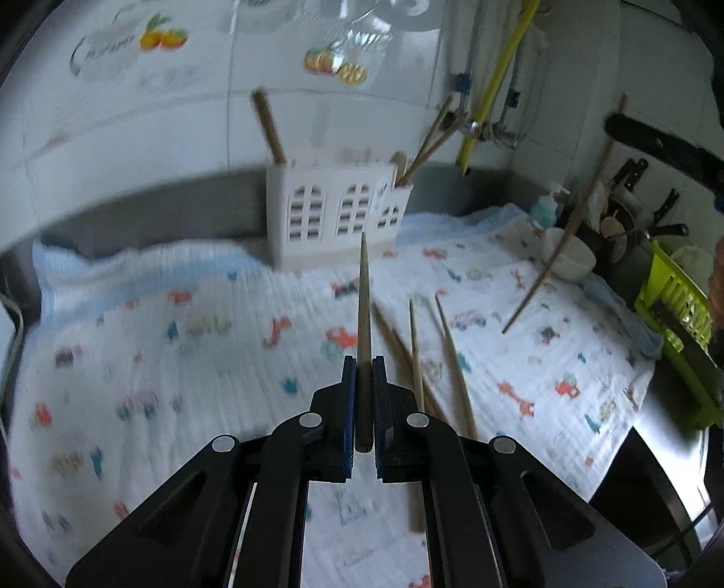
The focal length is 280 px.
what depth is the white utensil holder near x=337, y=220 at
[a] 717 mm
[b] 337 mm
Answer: [b]
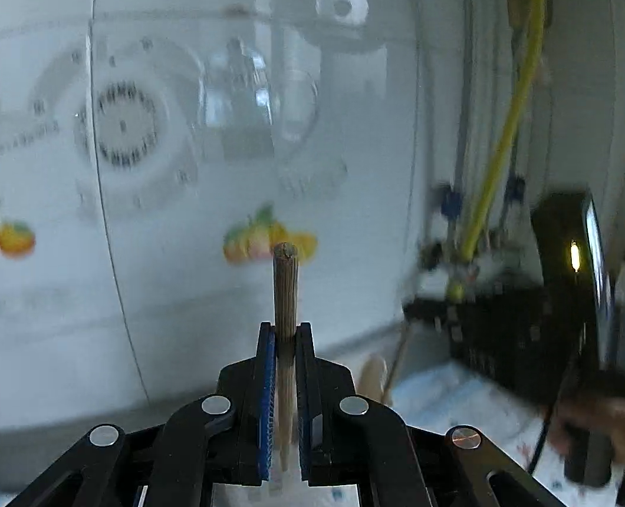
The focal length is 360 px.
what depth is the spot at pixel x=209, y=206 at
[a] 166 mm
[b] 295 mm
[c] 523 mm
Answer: [b]
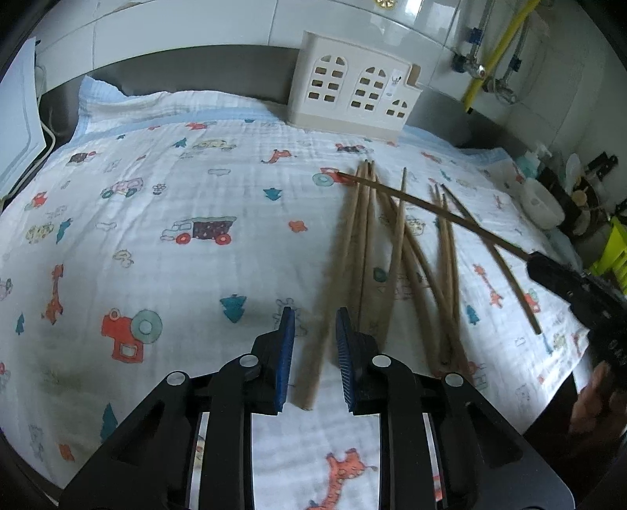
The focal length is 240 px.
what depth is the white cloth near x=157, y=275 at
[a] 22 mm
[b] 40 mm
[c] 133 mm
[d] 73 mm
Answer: [c]
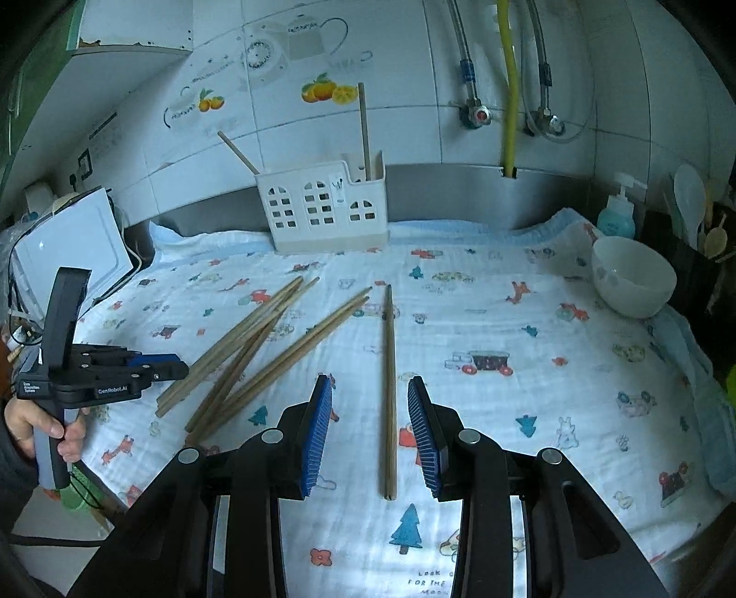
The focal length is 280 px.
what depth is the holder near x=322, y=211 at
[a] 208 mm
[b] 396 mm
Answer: [b]
